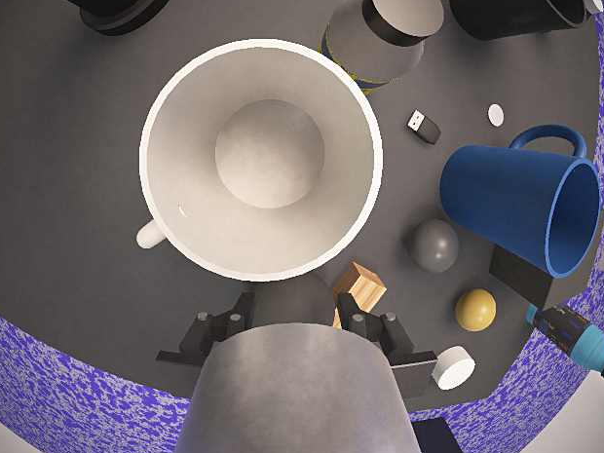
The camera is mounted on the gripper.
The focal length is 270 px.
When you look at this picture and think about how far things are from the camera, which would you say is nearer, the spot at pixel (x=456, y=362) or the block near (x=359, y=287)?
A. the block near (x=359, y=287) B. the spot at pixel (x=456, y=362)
A. the block near (x=359, y=287)
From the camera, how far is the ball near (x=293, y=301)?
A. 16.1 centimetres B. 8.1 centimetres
A. 16.1 centimetres
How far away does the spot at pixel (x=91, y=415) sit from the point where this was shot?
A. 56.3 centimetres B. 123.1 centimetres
B. 123.1 centimetres
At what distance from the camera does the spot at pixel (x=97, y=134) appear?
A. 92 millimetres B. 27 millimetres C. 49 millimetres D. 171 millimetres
D. 171 millimetres
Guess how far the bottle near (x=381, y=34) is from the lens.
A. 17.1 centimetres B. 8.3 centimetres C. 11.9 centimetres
B. 8.3 centimetres
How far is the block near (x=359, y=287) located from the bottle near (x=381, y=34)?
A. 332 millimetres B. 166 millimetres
B. 166 millimetres
